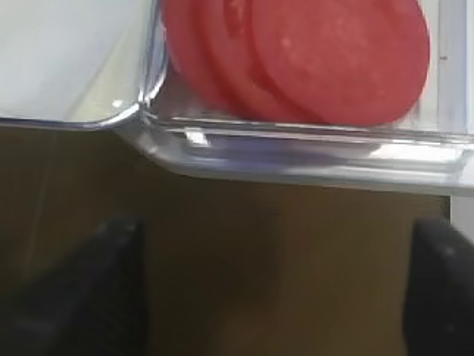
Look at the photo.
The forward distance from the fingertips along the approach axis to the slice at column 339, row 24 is 173 millimetres.
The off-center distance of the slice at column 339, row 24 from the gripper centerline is 25 millimetres right.
